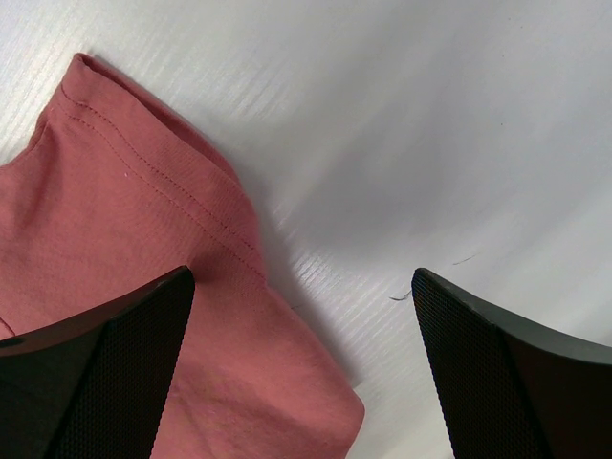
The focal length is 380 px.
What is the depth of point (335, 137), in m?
0.151
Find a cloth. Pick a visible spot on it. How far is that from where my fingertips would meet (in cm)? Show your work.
Where the fingertips would meet: at (300, 274), depth ≈ 14.9 cm
Cloth: at (118, 196), depth ≈ 15.2 cm
Forward = object depth − fingertip depth = 15.2 − 14.9 = 0.3 cm
Right of the fingertips ≈ -7.4 cm
Down from the fingertips ≈ -3.1 cm
Distance = √(forward² + right² + down²) = √(0.3² + (-7.4)² + (-3.1)²) = 8.0 cm
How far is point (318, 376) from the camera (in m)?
0.175
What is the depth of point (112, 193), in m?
0.152
